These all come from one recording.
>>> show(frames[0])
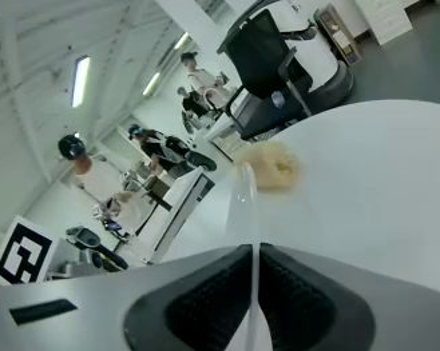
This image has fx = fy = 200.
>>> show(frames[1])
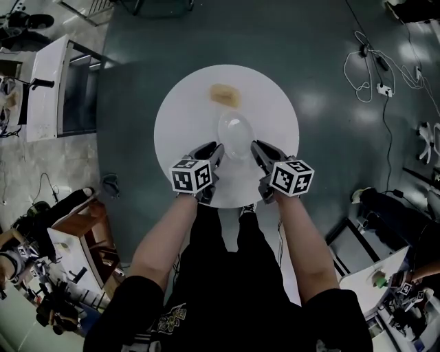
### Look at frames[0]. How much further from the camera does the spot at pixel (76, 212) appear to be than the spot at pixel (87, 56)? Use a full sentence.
With the spot at pixel (87, 56) set to zero depth, the spot at pixel (76, 212) sits at 272.9 cm.

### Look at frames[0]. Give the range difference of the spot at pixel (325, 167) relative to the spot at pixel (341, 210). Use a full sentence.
With the spot at pixel (341, 210) set to zero depth, the spot at pixel (325, 167) sits at 4.6 cm.

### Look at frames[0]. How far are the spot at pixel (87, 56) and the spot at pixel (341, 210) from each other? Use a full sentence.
The Euclidean distance from the spot at pixel (87, 56) to the spot at pixel (341, 210) measures 312.5 cm.

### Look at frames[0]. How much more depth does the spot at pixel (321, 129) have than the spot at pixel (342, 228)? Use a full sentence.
Behind the spot at pixel (342, 228), at a greater camera distance, sits the spot at pixel (321, 129), by 10.3 cm.

